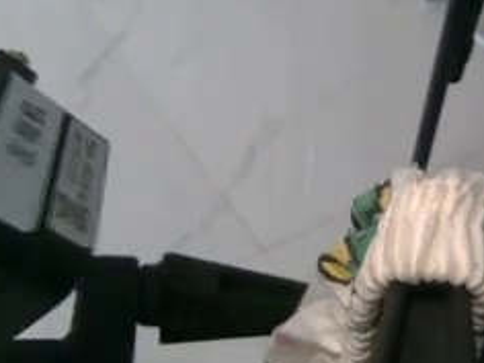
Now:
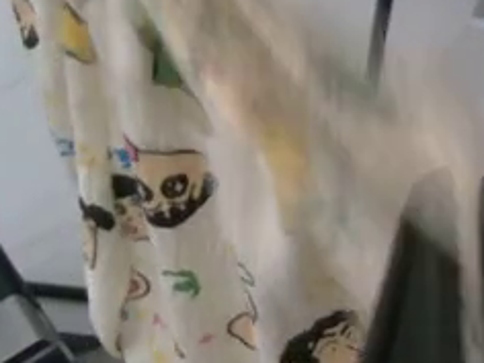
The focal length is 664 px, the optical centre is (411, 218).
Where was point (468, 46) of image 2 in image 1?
out of view
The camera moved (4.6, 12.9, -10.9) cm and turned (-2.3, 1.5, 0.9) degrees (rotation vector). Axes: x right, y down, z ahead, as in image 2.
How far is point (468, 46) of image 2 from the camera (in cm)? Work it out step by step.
In image 1: out of view, so can't triangulate
Depth by eye ≈ 159.9 cm
